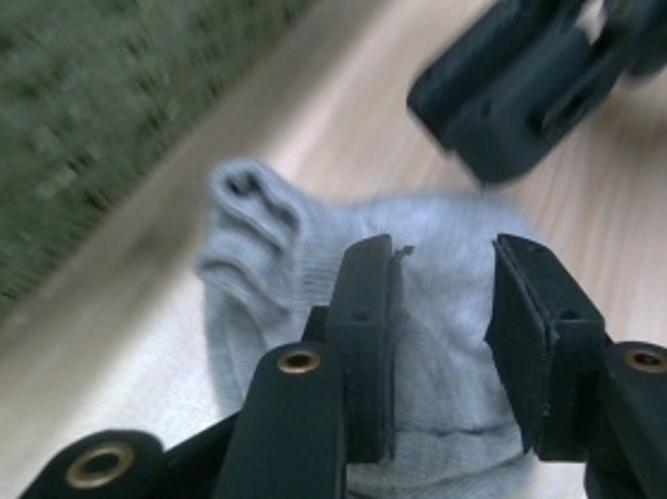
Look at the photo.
The distance from the camera to point (96, 414) is 12 cm.
The distance from the camera to point (84, 268) is 14 cm.
The distance from the camera to point (225, 383) is 12 cm.
The distance from the camera to point (149, 173) is 16 cm.
The distance from the camera to point (144, 242) is 15 cm.
The distance from the camera to point (536, 497) is 11 cm.
The real-world distance between point (536, 497) and point (144, 242) is approximately 12 cm.
Relative to the camera, point (1, 82) sits at a depth of 10 cm.
